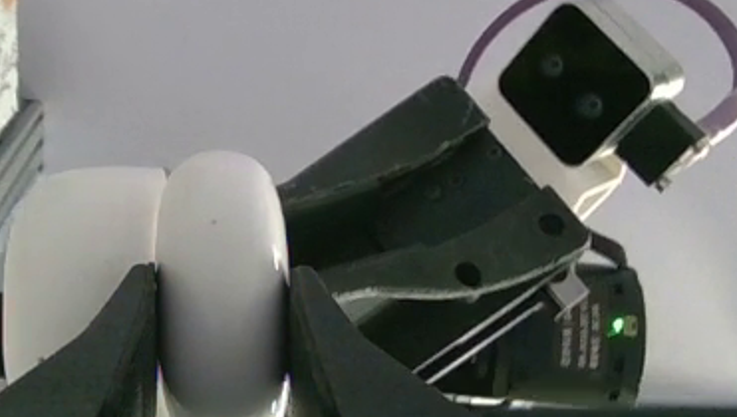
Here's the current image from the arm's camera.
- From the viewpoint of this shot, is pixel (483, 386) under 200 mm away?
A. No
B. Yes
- A
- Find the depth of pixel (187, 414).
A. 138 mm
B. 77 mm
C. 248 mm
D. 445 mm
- A
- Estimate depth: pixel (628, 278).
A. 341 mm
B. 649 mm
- A
